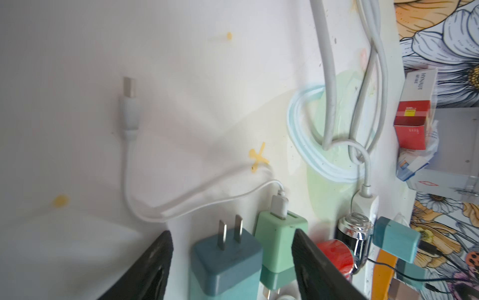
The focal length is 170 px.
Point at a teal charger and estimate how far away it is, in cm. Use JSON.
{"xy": [227, 255], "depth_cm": 9.8}
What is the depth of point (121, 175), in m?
0.082
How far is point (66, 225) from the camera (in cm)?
7.2
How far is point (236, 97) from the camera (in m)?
0.114
